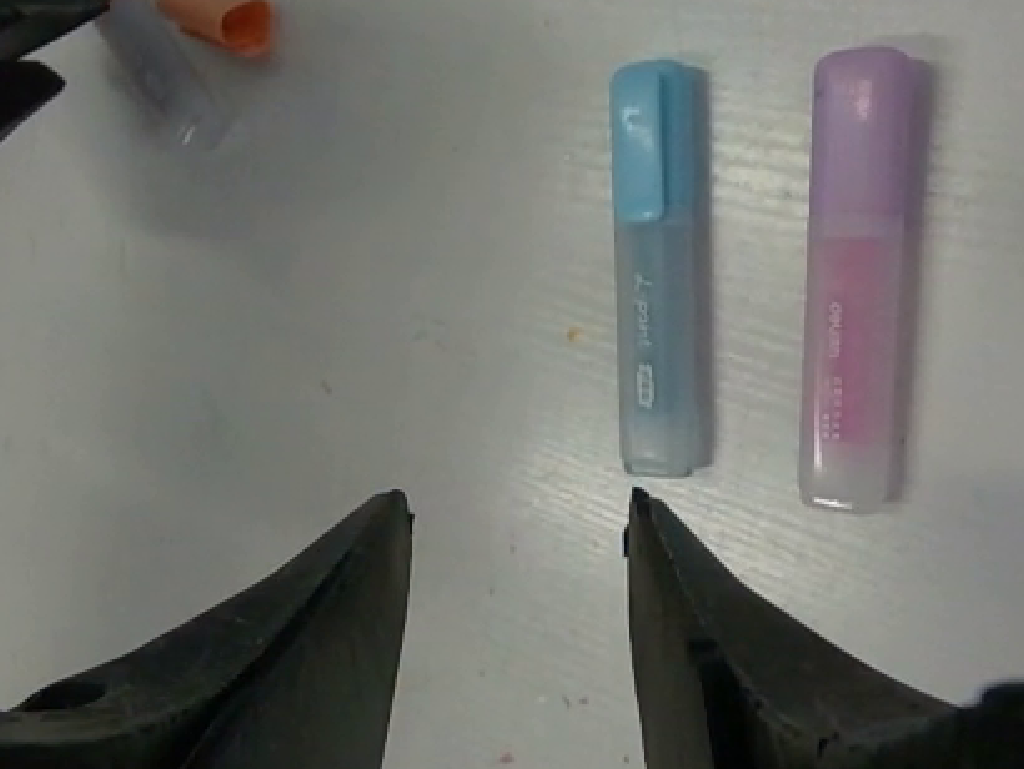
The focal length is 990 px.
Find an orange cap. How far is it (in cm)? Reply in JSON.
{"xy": [211, 8], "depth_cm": 34.7}
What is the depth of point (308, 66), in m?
0.35
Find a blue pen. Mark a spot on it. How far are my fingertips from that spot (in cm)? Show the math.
Where the fingertips would meet: at (514, 518), depth ≈ 14.9 cm
Blue pen: at (660, 101), depth ≈ 26.8 cm
Forward = object depth − fingertip depth = 26.8 − 14.9 = 11.9 cm
Right of the fingertips ≈ 3.6 cm
Down from the fingertips ≈ -9.9 cm
Total distance = √(forward² + right² + down²) = √(11.9² + 3.6² + (-9.9)²) = 15.9 cm
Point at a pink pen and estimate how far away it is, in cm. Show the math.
Location: (865, 88)
Edge pixels: (847, 510), (867, 49)
Apparent span = √((867 − 847)² + (510 − 49)²) = 461 px
Actual span ≈ 11.7 cm
Depth = focal length × actual span ÷ apparent span = 990 × 11.7 ÷ 461 = 25.1 cm
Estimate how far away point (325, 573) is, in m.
0.11
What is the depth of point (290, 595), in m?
0.10
